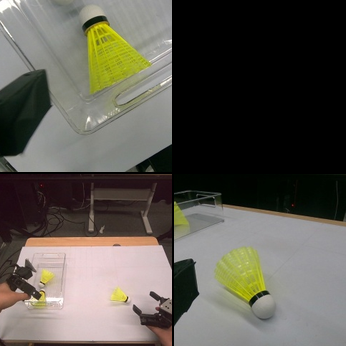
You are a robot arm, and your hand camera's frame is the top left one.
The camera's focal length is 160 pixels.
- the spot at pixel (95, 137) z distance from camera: 20.9 centimeters.
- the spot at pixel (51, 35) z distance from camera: 18.2 centimeters.
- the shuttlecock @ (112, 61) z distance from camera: 13.8 centimeters.
